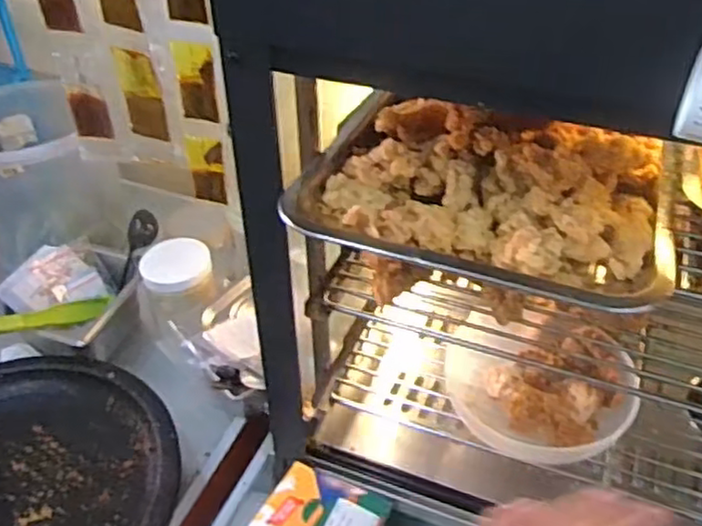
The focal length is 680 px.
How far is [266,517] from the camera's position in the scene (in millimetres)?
607

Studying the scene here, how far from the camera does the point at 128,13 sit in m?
0.42

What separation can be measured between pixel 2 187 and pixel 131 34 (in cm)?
67.6

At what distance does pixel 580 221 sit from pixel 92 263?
72.9 centimetres

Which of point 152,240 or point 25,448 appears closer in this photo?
point 25,448

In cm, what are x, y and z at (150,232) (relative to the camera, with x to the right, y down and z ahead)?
(-27.2, -4.1, 93.9)

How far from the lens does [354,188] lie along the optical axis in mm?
475

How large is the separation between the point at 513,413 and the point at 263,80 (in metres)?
0.37

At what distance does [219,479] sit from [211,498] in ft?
0.08

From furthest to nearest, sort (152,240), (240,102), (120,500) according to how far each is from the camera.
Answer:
(152,240), (120,500), (240,102)

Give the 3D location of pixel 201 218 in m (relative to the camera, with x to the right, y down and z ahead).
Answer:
(-0.203, -0.060, 0.935)

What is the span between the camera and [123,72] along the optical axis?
1.502 feet

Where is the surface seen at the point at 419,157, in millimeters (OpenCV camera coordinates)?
(51, -76, 487)

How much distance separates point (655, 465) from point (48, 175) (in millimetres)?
904

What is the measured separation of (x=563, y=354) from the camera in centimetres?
65.0

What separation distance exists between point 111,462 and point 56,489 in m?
0.06

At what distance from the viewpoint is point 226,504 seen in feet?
2.54

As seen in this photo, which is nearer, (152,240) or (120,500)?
(120,500)

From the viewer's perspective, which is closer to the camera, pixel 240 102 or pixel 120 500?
pixel 240 102

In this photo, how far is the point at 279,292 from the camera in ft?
1.84

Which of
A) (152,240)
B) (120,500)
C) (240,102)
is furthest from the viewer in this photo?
(152,240)

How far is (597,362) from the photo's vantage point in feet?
2.09

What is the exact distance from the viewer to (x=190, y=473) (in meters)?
0.81
